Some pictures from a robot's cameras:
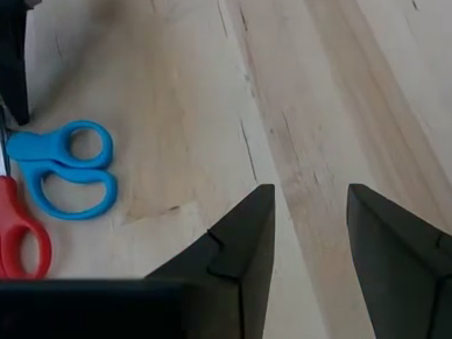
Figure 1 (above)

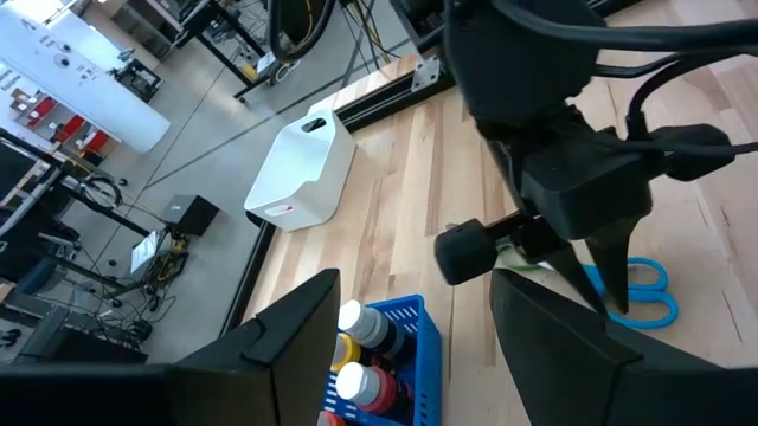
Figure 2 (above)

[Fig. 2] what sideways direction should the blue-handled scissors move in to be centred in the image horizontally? Left.
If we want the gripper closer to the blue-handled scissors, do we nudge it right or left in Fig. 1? Left.
